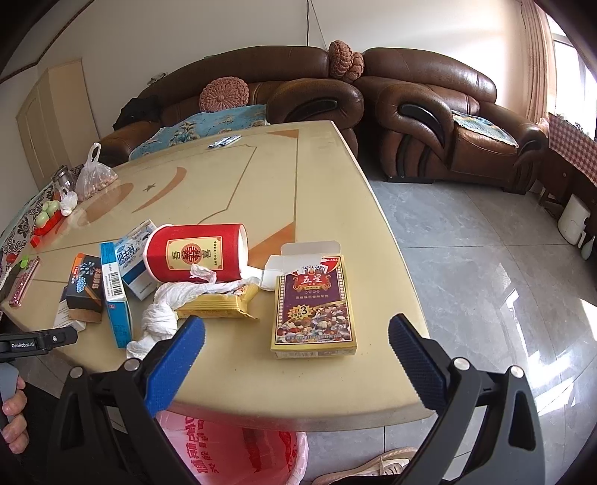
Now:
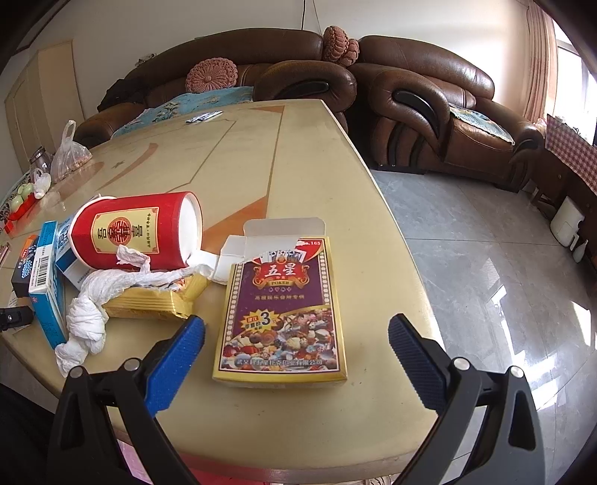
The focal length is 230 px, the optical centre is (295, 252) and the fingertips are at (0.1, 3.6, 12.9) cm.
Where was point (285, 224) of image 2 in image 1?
[311, 246]
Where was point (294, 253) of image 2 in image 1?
[319, 267]
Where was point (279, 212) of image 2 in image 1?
[304, 234]
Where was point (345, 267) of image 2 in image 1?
[356, 276]
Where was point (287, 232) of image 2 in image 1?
[313, 252]
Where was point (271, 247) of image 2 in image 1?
[303, 263]
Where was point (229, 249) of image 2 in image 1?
[271, 265]
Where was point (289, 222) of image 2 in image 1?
[314, 244]
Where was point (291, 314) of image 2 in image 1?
[320, 307]
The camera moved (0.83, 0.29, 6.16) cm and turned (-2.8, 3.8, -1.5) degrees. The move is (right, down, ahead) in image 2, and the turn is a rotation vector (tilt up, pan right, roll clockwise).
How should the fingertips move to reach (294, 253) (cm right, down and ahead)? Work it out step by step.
In image 1: (319, 267)
Lens distortion: small
Without the rotation = (319, 267) rotated by (2.8, -3.8, 1.5) degrees = (303, 256)
Shift in x = 303 - 294 = 9 px, too small to triangulate
Depth ≈ 13.5 cm
Right of the camera = (x - centre x) × depth / focal length = (294 - 295) × 13.5 / 230 = -0.1 cm
Down from the camera = (y - centre y) × depth / focal length = (253 - 252) × 13.5 / 230 = 0.1 cm
From the fingertips = (right, down, depth) - fingertips = (-0.1, 0.1, 13.5) - (0.1, 3.6, 12.9) = (-0.2, -3.5, 0.6) cm
Between the fingers? no
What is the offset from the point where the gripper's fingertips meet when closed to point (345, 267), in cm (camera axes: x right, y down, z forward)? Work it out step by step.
In image 1: (356, 276)
Lens distortion: small
Without the rotation = (356, 276) rotated by (2.8, -3.8, 1.5) degrees = (339, 266)
Shift in x = 339 - 345 = -6 px, too small to triangulate
Depth ≈ 15.4 cm
Right of the camera = (x - centre x) × depth / focal length = (345 - 295) × 15.4 / 230 = 3.3 cm
Down from the camera = (y - centre y) × depth / focal length = (267 - 252) × 15.4 / 230 = 1.0 cm
From the fingertips = (right, down, depth) - fingertips = (3.3, 1.0, 15.4) - (0.1, 3.6, 12.9) = (3.2, -2.6, 2.5) cm
Between the fingers? no
